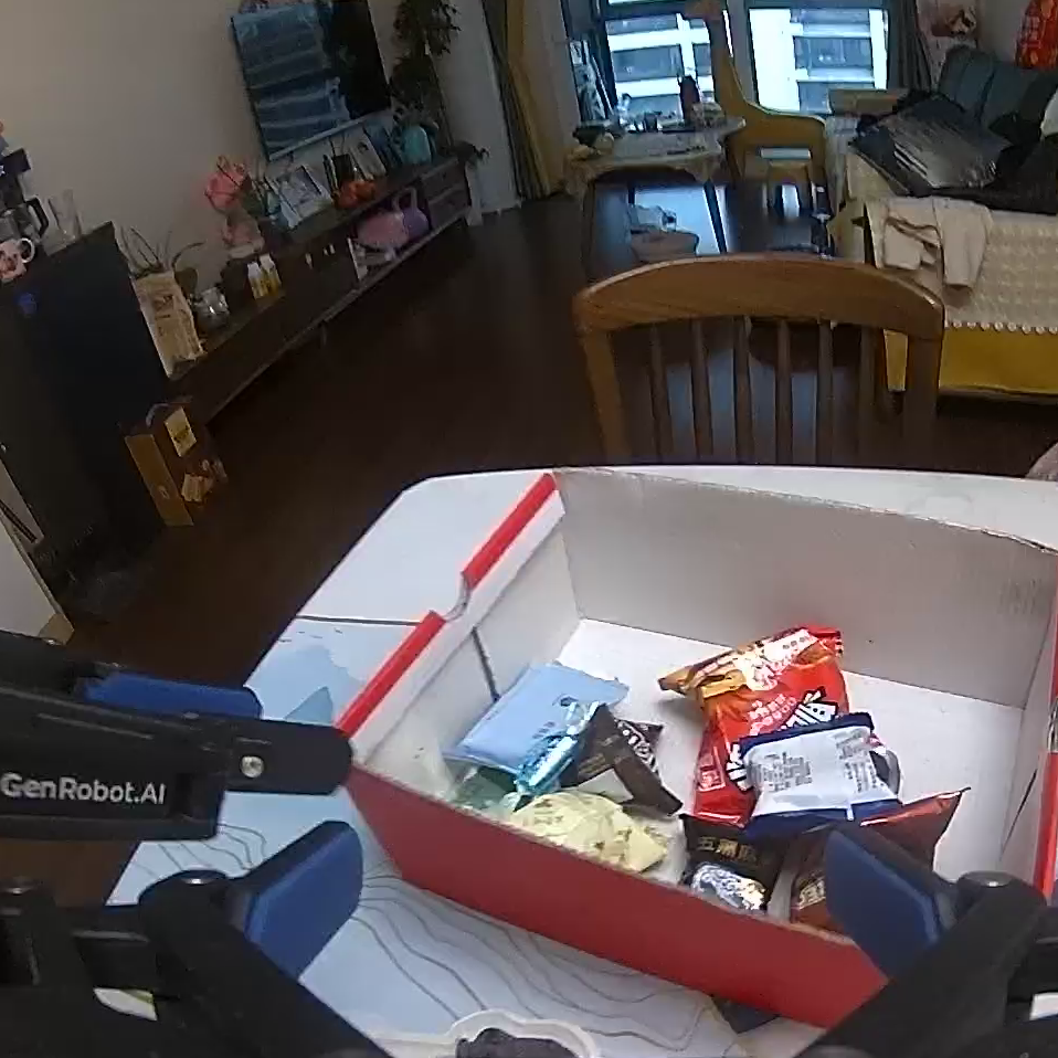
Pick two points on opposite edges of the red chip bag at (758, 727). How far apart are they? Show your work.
True size ≈ 7.6 cm
Edges: (700, 741), (850, 707)
Apparent size = √((850 - 700)² + (741 - 707)²) = 154 px
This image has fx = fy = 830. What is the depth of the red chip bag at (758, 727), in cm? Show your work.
Distance = focal length · true size / apparent size = 830 · 7.6 / 154 = 41.0 cm
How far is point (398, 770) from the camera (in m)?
0.367
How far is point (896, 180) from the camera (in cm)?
205.5
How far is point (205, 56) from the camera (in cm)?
232.8
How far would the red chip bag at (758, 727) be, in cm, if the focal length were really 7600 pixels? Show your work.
Distance = focal length · true size / apparent size = 7600 · 7.6 / 154 = 375.1 cm
